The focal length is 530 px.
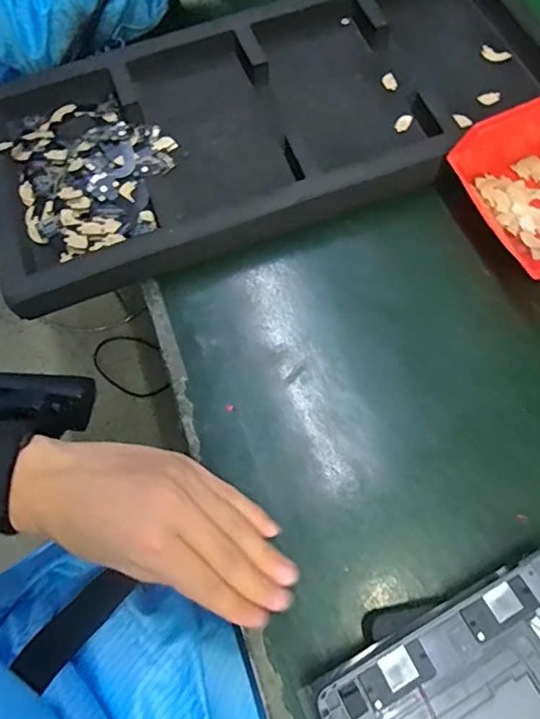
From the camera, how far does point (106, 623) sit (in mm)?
414

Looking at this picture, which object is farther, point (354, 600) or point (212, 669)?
point (212, 669)

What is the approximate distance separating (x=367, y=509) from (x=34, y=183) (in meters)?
0.36

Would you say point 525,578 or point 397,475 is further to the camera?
point 397,475

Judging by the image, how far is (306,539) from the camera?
0.35m

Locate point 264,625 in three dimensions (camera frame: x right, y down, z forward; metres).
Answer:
(-0.003, 0.155, 0.326)

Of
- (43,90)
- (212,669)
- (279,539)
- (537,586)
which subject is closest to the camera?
(537,586)

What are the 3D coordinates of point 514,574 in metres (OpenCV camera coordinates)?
(0.138, 0.120, 0.307)

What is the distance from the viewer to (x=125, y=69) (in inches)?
18.35

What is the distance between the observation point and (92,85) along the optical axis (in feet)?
1.54

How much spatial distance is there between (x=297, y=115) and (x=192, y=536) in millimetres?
345

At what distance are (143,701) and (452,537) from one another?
0.24 meters

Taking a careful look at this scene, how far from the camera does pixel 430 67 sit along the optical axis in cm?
45.3

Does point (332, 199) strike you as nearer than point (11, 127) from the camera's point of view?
Yes

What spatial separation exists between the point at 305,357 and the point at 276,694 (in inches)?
8.11

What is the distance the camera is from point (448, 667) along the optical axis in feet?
0.96

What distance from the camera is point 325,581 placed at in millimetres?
337

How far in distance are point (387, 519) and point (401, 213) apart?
0.23 meters

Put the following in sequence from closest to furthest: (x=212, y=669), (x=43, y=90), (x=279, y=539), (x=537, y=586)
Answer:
(x=537, y=586)
(x=279, y=539)
(x=212, y=669)
(x=43, y=90)

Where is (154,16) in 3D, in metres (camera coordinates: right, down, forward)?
(-0.111, -0.330, 0.493)

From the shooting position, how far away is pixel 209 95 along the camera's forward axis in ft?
1.54

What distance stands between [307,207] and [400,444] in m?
0.19

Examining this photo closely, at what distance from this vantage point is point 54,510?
0.32 m
